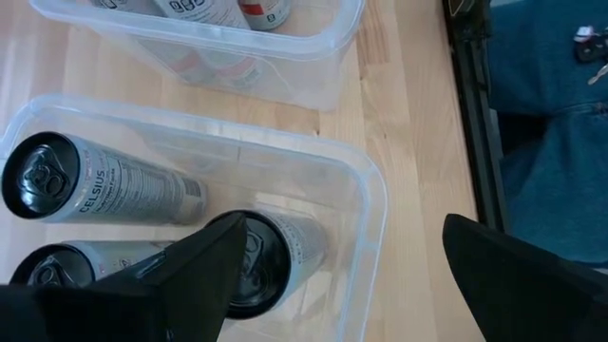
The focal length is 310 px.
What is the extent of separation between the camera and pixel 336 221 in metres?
0.311

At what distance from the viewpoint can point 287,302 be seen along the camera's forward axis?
11.91 inches

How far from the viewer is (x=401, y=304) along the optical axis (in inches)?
11.35

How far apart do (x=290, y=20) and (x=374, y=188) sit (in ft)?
0.910

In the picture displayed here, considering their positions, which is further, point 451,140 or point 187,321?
point 451,140

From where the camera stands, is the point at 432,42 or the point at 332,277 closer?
the point at 332,277

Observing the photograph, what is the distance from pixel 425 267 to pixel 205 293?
0.262m

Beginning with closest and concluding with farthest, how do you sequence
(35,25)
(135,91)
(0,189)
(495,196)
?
1. (0,189)
2. (495,196)
3. (135,91)
4. (35,25)

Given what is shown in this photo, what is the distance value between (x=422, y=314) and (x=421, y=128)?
181mm

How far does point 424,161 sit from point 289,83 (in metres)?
0.155

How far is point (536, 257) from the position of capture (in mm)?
70

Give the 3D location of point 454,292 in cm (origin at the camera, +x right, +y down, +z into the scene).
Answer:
(13.8, 11.0, 28.4)

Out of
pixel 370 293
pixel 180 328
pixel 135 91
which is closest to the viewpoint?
pixel 180 328

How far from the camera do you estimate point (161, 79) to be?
370 millimetres

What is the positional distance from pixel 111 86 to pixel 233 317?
354 mm

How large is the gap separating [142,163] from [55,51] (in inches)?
11.71

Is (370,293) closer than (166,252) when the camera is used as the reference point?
No

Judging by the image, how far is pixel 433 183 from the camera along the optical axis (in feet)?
1.002

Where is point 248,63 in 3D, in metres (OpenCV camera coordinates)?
(-0.050, -0.096, 0.265)

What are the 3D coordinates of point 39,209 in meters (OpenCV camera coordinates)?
(-0.161, 0.021, 0.183)

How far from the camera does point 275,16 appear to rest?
0.329m

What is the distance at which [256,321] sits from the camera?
11.93 inches

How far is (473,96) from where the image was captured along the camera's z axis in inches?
12.23
